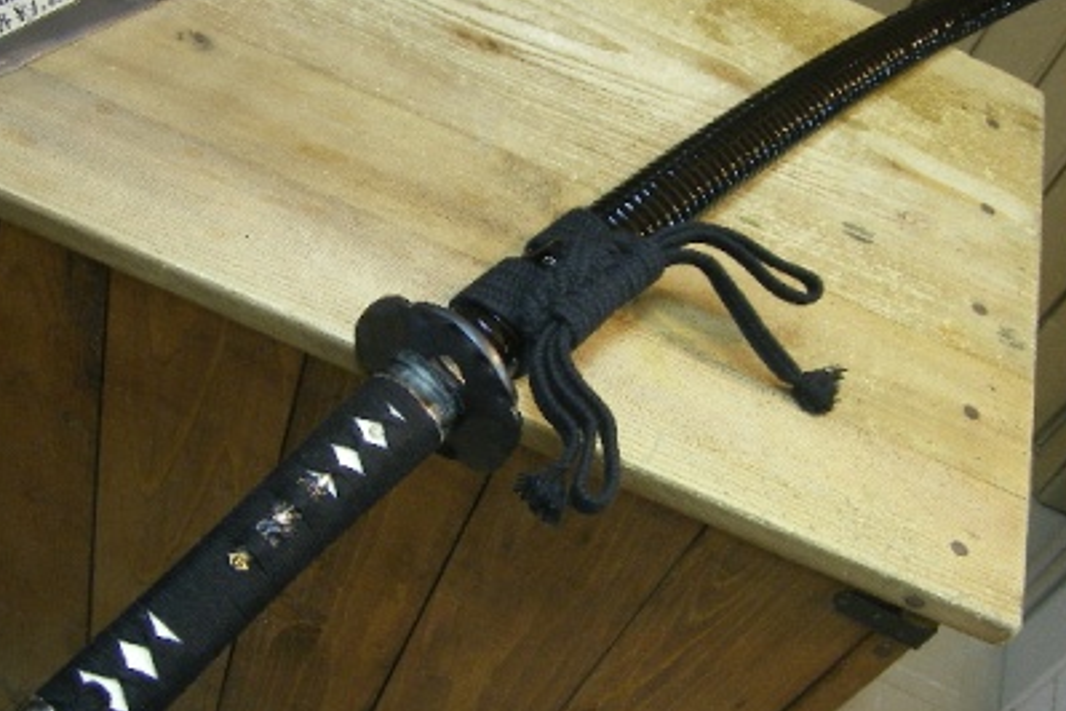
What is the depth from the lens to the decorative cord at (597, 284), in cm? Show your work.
Edge pixels: (533, 403), (821, 281)
Real size parallel to the image plane ≈ 15.4 cm
Size in pixels = √((821 - 533)² + (403 - 281)²) = 313 px
Focal length ≈ 1300 px
Depth = focal length · real size / size in pixels = 1300 · 15.4 / 313 = 64.0 cm
